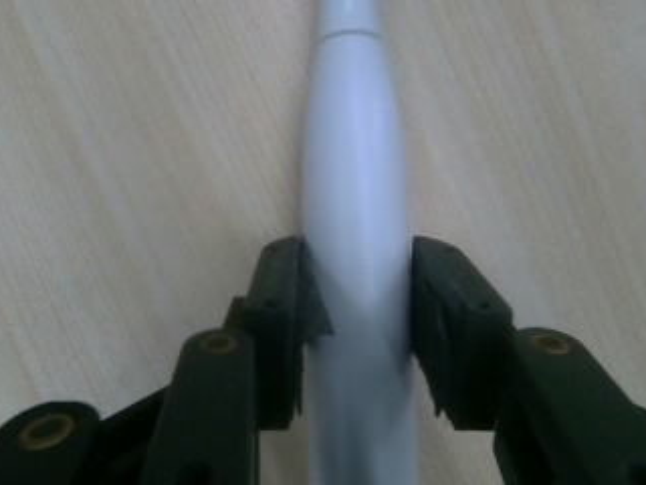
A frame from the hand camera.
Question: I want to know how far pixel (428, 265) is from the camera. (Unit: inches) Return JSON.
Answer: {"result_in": 3.4}

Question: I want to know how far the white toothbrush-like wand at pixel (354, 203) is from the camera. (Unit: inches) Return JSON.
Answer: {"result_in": 3.4}

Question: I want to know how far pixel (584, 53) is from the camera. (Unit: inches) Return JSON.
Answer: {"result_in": 4.9}

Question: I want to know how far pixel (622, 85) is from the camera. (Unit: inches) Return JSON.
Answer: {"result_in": 4.9}

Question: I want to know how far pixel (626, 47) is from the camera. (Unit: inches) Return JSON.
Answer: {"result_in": 4.9}

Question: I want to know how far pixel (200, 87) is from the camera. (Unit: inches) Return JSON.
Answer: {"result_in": 4.6}

